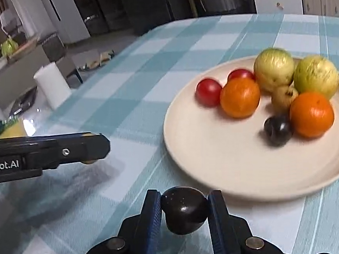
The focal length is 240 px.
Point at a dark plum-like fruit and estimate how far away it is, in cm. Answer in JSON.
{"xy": [184, 209], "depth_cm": 11.4}
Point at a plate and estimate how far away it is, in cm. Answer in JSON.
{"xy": [210, 151], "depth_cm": 21.9}
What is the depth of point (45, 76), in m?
0.538
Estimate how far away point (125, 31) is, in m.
2.393
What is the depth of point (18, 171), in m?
0.111
